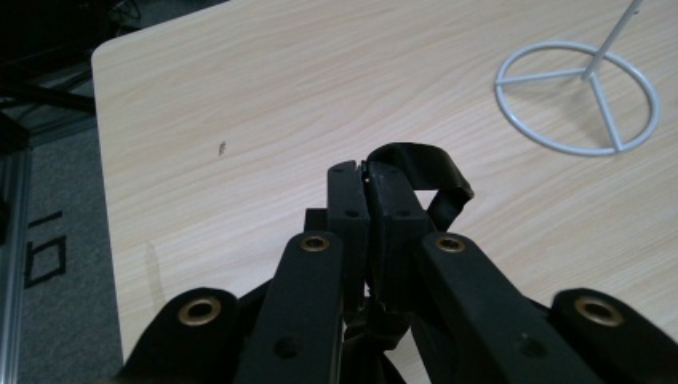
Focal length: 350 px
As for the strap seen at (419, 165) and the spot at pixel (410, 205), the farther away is the strap seen at (419, 165).
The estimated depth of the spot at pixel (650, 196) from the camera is 27.2 cm.
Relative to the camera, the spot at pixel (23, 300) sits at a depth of 94.5 cm.
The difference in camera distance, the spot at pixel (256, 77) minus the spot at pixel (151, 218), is 6.9 cm.
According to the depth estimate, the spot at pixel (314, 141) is 32.1 cm from the camera.
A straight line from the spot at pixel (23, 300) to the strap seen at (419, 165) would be 125.1 cm long.
